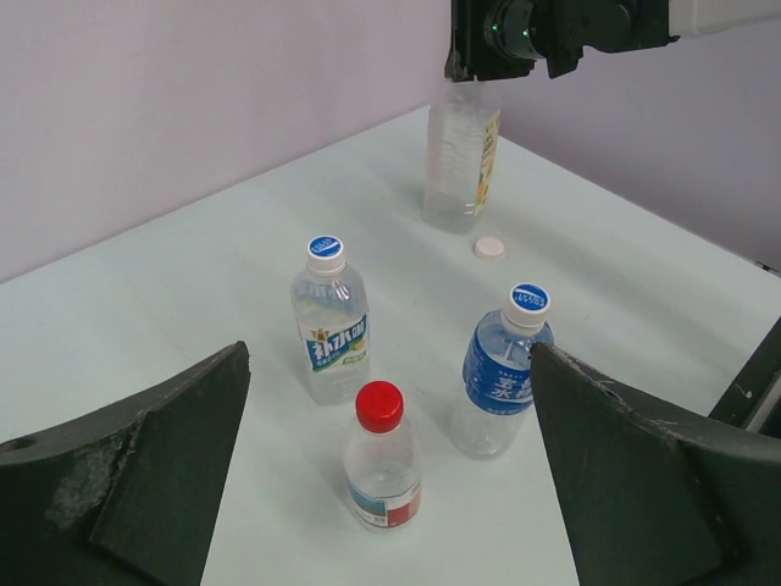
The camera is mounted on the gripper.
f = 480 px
Moving from the bottle seen at (489, 412) to the white cap seen at (326, 259), does the horizontal pixel coordinate increase?
a. no
b. yes
=> a
Suppose the white cap seen at (326, 259) is centered in the frame; which way should the camera turn to center the bottle seen at (489, 412) instead, right or left?
a. left
b. right
=> b
